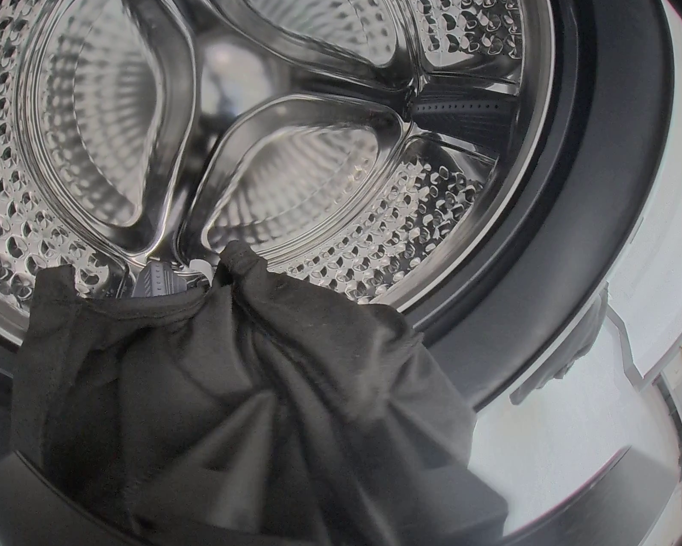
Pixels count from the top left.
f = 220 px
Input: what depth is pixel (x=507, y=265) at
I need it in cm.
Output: 11.8 cm
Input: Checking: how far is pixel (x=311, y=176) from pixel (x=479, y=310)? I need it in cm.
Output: 26.3 cm
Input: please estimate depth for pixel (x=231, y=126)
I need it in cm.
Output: 18.2 cm
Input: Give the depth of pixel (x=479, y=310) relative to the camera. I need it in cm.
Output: 12.2 cm
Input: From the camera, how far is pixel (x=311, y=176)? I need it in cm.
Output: 29.4 cm
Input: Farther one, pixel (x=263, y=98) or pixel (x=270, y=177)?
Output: pixel (x=270, y=177)
